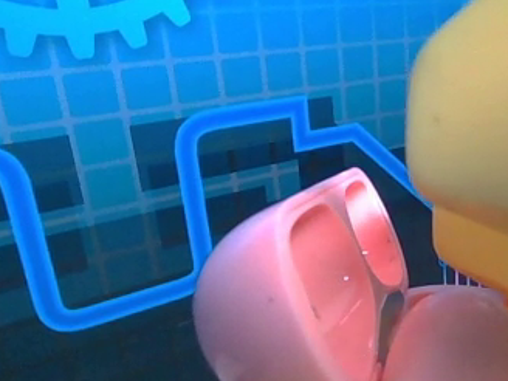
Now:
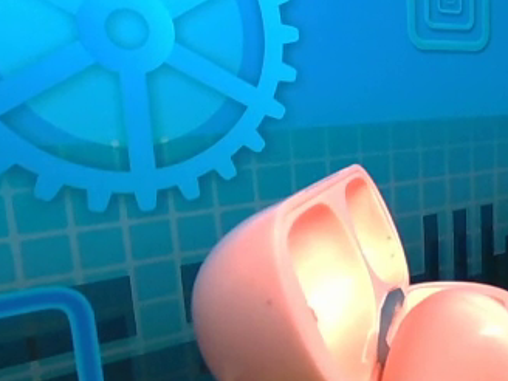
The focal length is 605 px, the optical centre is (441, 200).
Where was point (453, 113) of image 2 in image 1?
out of view
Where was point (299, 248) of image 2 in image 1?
moved
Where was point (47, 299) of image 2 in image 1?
out of view
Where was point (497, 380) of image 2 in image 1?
moved
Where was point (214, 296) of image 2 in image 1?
on the gripper
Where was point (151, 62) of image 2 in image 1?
out of view
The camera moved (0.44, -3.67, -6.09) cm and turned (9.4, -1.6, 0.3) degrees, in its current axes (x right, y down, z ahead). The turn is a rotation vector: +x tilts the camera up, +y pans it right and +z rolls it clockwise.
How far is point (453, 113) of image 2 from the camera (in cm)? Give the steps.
Same point in image 1: out of view, so can't triangulate
Depth by eye ≈ 68.6 cm
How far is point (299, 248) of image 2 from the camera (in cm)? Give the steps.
Same point in image 1: it moved, so can't triangulate
Depth by eye ≈ 7.2 cm
